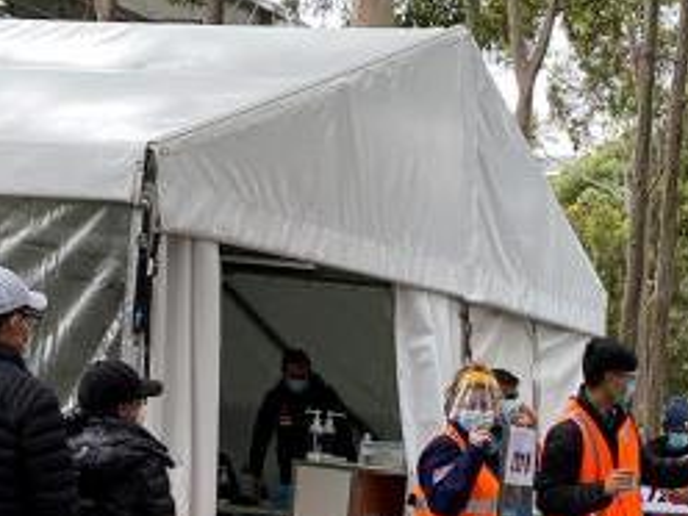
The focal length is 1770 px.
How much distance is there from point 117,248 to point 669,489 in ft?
10.5

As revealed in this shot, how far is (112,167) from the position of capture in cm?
780

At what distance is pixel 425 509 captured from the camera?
7928 millimetres

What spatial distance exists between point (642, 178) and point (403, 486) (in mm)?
13478

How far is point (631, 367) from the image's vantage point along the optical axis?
808 cm

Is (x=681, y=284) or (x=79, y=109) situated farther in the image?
(x=681, y=284)

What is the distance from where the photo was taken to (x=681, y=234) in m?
41.8

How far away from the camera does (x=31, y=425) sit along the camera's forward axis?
5.57m

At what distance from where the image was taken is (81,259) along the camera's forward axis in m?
8.06

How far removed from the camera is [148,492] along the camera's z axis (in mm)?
6235

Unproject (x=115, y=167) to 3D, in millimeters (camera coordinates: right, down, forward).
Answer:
(-992, -388, 7793)

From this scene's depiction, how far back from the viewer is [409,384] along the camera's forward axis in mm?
9664

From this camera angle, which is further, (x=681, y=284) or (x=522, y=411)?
(x=681, y=284)

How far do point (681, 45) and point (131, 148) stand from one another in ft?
59.0

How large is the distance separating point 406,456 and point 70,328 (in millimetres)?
2524

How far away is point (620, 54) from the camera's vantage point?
3481 cm

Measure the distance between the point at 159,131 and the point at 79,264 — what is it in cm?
70

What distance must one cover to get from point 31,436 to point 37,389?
6.3 inches

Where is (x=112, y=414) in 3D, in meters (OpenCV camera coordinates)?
(-0.82, 0.56, 6.31)

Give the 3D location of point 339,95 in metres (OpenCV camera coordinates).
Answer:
(-0.02, -0.84, 9.28)
